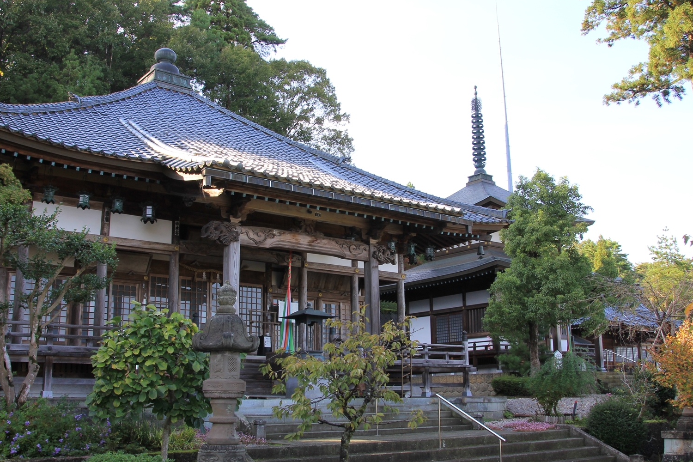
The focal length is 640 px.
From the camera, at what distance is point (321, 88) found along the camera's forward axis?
2964 cm

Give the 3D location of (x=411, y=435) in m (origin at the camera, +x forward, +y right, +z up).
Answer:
(10.93, 1.12, -3.50)

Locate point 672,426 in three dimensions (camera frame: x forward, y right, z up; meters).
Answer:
(13.27, 6.73, -4.03)

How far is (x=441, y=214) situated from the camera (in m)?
13.6

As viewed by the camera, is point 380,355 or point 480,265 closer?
point 380,355

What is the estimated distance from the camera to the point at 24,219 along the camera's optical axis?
26.4 feet

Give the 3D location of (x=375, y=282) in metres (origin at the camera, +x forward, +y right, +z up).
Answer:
(13.79, 0.63, -1.10)

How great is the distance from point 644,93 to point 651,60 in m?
1.39

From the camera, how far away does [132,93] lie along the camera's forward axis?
52.8 ft

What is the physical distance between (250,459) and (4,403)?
135 inches

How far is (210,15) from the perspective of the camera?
3233cm

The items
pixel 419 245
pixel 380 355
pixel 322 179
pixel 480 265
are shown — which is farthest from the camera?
pixel 480 265

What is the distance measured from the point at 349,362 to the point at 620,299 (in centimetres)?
1312

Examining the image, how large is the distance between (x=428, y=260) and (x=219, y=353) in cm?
937

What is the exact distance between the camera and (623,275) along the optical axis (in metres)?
27.5

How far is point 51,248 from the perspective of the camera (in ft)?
26.8

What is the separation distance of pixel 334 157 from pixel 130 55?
1420cm

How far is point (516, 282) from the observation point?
18.0m

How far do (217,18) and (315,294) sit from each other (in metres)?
21.7

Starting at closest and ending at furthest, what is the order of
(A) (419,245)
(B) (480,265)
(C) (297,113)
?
(A) (419,245) < (B) (480,265) < (C) (297,113)

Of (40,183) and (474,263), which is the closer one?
(40,183)

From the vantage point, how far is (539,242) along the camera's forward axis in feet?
59.8

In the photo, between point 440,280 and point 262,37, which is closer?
point 440,280
